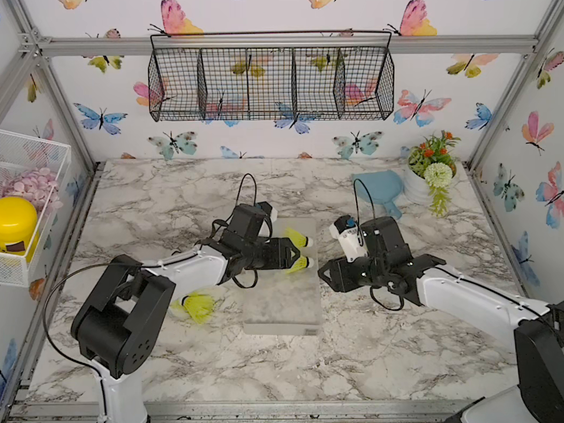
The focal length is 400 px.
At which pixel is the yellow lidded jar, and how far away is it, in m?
(11, 223), 0.641 m
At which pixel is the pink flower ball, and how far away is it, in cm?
(40, 186), 70.5 cm
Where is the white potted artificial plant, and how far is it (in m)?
(432, 165), 1.015 m
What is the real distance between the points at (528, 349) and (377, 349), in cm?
46.3
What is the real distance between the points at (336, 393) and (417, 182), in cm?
56.5
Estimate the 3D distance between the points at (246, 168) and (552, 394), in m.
0.929
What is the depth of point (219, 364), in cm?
86.3
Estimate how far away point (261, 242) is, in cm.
84.2
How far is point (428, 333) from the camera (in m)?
0.904
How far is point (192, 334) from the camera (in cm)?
90.3
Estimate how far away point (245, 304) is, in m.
0.940
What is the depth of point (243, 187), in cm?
118.3
